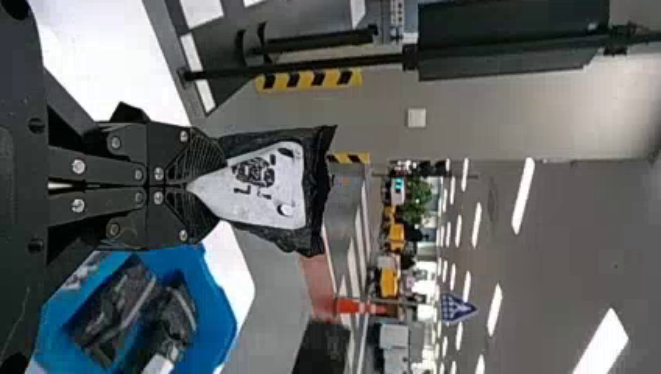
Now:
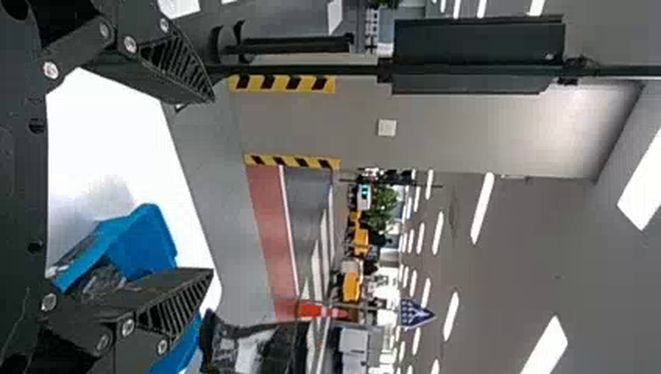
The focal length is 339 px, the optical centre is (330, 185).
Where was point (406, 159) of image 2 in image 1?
[439, 149]
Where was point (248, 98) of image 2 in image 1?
[275, 99]
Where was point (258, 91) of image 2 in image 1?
[284, 90]
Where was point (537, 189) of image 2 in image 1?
[584, 173]
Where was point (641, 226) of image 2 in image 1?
out of view
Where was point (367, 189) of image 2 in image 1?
[400, 183]
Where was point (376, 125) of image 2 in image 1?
[405, 116]
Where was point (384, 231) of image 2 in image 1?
[419, 225]
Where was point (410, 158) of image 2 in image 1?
[444, 147]
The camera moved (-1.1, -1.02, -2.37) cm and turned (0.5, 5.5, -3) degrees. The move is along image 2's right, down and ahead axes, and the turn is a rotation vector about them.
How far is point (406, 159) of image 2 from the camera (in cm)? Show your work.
Same point in image 1: (439, 149)
Lens distortion: small
Corrected for the turn = (439, 149) rotated by (-0.5, -5.5, 3) degrees = (406, 158)
Parallax in y = 158 - 159 = -1 px, too small to triangulate
Depth ≈ 257.6 cm
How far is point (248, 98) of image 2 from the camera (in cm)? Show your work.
Same point in image 1: (275, 99)
Lens distortion: small
Corrected for the turn = (275, 99) rotated by (-0.5, -5.5, 3) degrees = (246, 97)
Parallax in x = 246 - 248 = -2 px, too small to triangulate
Depth ≈ 249.5 cm
